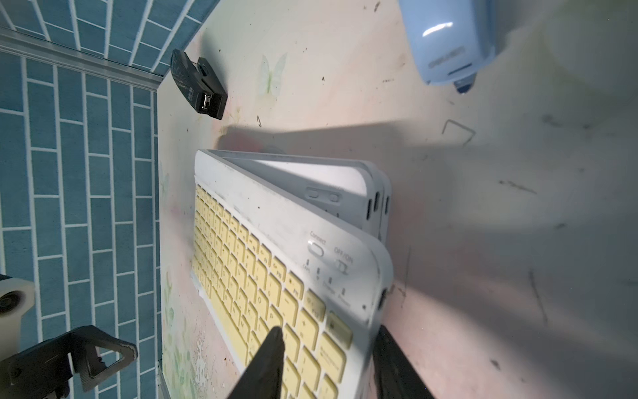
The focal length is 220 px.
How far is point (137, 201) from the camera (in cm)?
58.1
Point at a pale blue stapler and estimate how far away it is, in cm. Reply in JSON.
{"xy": [445, 42], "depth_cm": 7.5}
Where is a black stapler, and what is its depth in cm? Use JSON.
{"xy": [198, 85], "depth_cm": 25.0}
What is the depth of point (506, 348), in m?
0.086
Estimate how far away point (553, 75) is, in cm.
7.6
